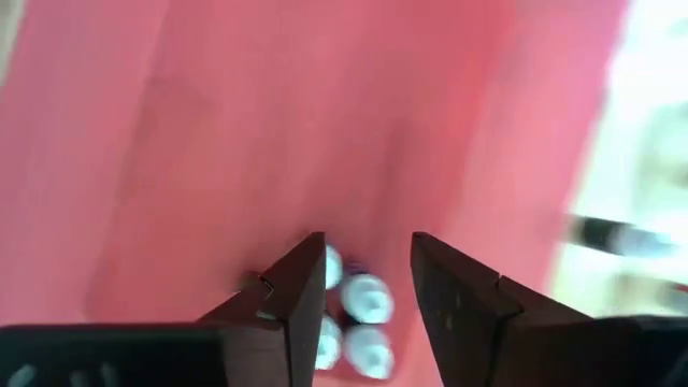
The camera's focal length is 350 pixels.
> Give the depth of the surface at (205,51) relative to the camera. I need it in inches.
6.4 in
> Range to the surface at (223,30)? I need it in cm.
16.3 cm
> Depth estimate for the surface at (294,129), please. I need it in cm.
17.4 cm
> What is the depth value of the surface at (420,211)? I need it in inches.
7.5 in
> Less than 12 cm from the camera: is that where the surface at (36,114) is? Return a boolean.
false
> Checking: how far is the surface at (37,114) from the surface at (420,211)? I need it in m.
0.186 m
